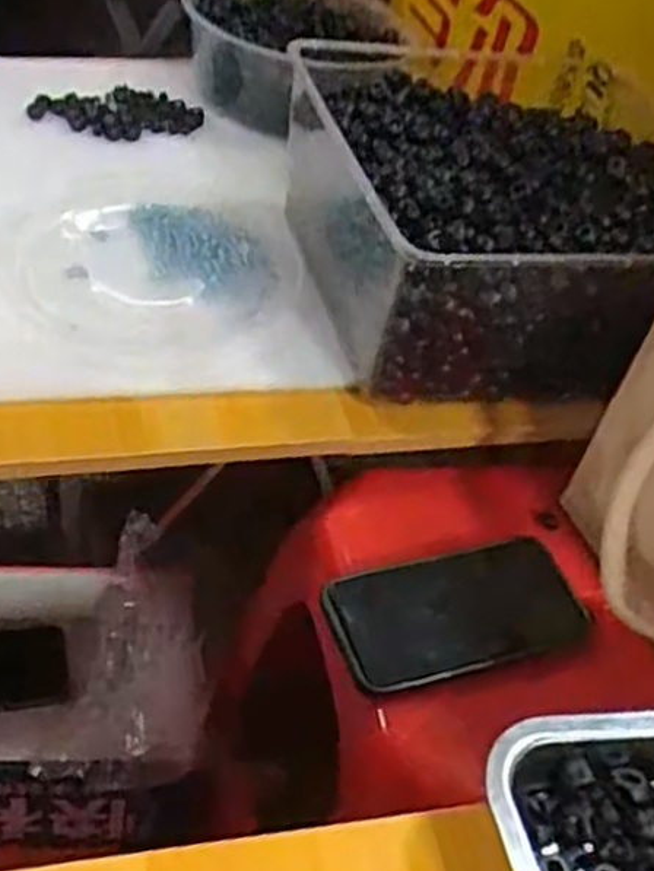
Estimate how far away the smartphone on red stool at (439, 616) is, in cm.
59.1
